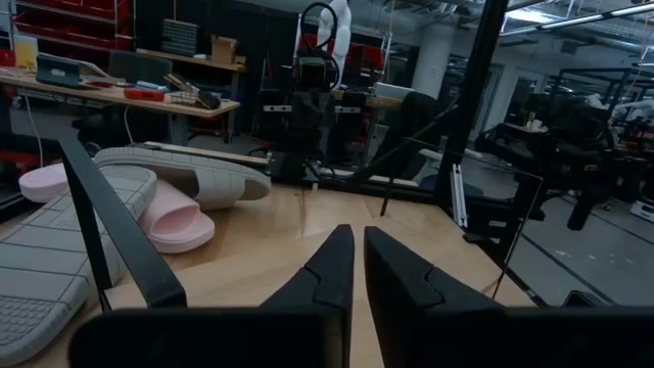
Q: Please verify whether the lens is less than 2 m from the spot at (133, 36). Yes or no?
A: no
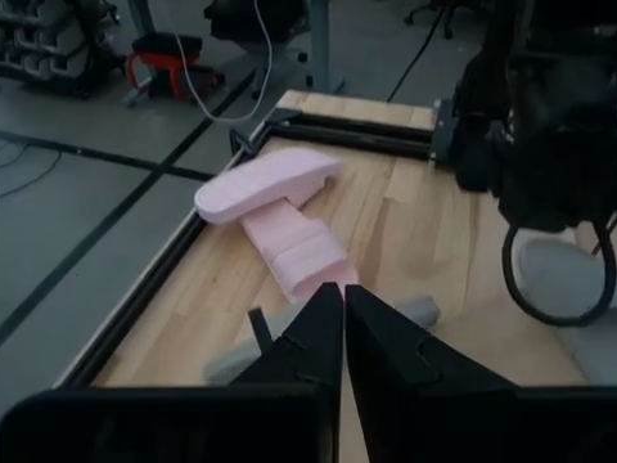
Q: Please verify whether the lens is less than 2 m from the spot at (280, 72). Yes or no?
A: no
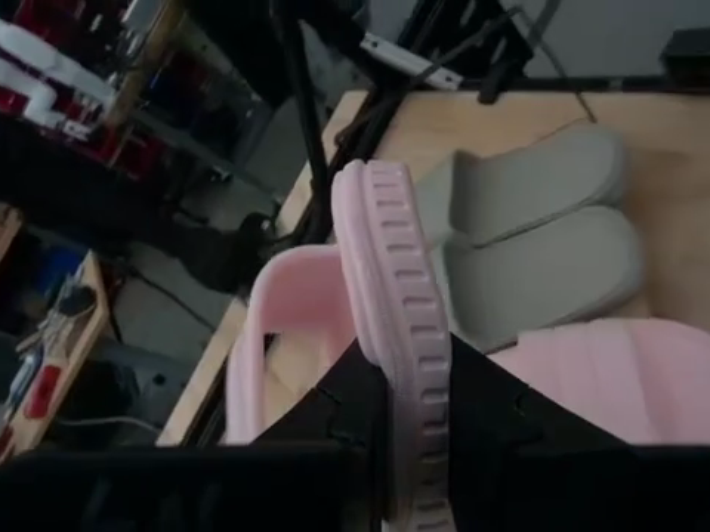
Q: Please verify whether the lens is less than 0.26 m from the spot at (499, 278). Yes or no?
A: no
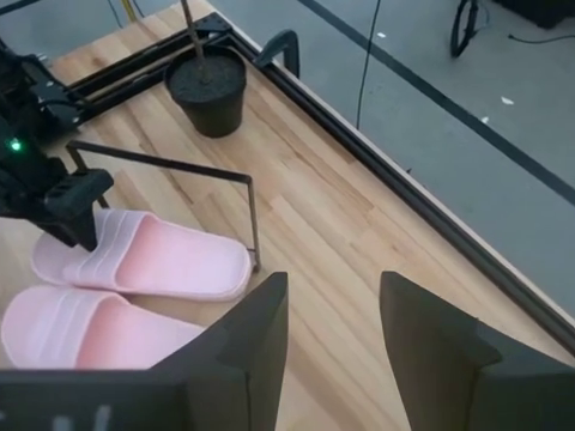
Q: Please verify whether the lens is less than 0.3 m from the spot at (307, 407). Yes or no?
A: no
